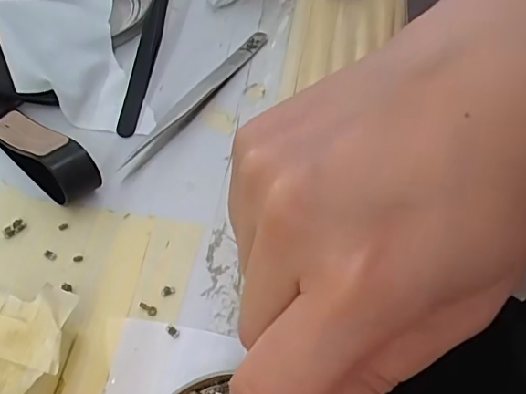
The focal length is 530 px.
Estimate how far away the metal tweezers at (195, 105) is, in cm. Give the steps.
Edges: (264, 33), (123, 173)
Physical span parallel to the image plane ≈ 10.9 cm
Apparent span = √((264 − 123)² + (173 − 33)²) = 199 px
Depth = focal length × physical span ÷ apparent span = 530 × 10.9 ÷ 199 = 29.0 cm
